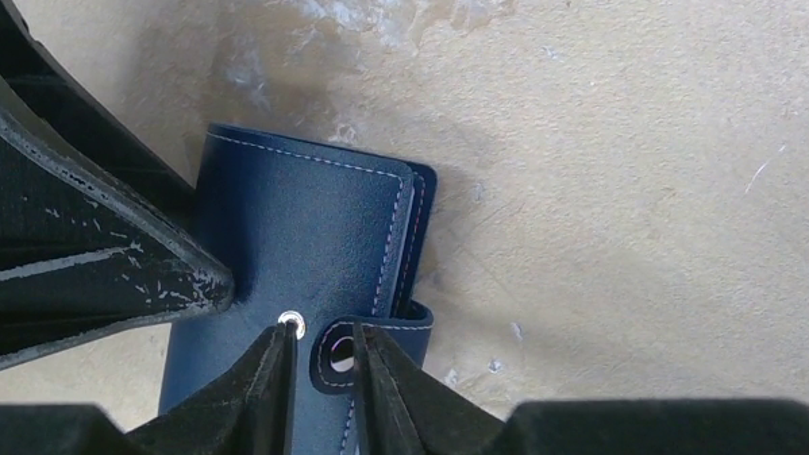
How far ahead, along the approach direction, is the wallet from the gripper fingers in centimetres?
3.9 cm in the pointing direction.
